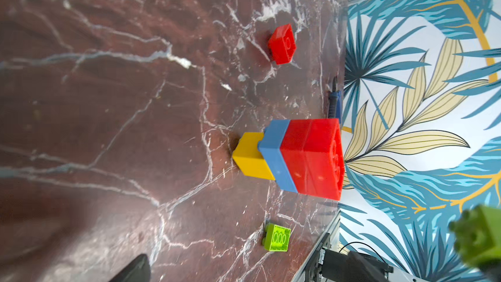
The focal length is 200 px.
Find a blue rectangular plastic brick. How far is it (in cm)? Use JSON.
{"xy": [269, 145], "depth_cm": 16.2}
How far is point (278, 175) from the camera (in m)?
0.187
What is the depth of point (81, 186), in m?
0.104
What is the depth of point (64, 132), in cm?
9.7
